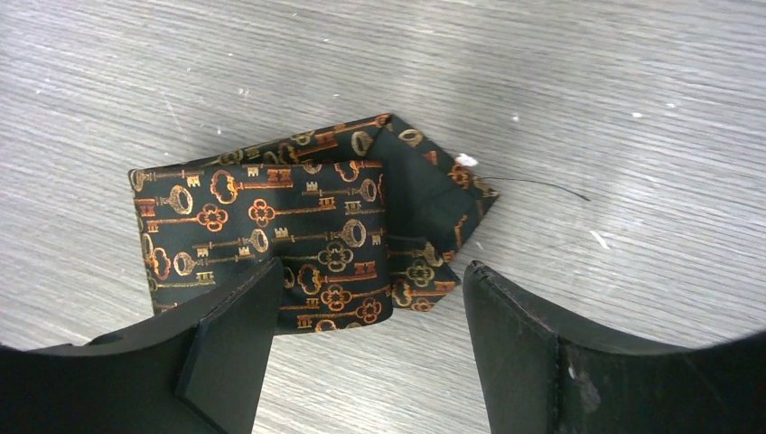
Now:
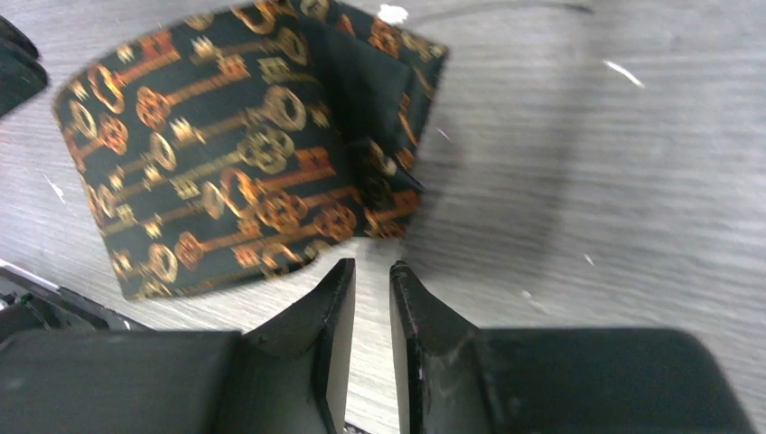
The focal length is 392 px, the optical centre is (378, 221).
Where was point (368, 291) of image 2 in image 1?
[378, 350]
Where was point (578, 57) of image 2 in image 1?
[576, 224]
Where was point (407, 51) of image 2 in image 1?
[475, 188]
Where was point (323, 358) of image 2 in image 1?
on the gripper
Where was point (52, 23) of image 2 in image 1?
[90, 40]
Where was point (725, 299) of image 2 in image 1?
hidden
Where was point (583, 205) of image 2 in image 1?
hidden
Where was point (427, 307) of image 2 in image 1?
on the gripper
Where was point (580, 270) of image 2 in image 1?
hidden
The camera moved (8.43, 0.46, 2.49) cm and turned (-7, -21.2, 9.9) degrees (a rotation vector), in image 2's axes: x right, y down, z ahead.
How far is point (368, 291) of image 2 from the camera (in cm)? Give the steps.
Match in image 1: (378, 350)
Lens distortion: small
With the camera's turn undone = (378, 350) rotated by (7, 21.2, -9.9) degrees = (547, 292)
Shift in x = 547 - 368 = 179 px
Pixels from centre = 547 - 378 = 169 px
Depth = (focal length × move right - pixels from centre × move ahead) / shift = (392 × 8.43 - 169 × 2.49) / 179 = (3304.56 - 420.81) / 179 = 2883.75 / 179 = 16.1 cm
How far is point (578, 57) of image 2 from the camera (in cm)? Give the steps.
Match in image 1: (576, 224)
Lens distortion: small
With the camera's turn undone = (576, 224) rotated by (7, 21.2, -9.9) degrees = (809, 107)
Shift in x = 809 - 578 = 231 px
Pixels from centre = 809 - 378 = 431 px
Depth = (focal length × move right - pixels from centre × move ahead) / shift = (392 × 8.43 - 431 × 2.49) / 231 = (3304.56 - 1073.19) / 231 = 2231.37 / 231 = 9.7 cm
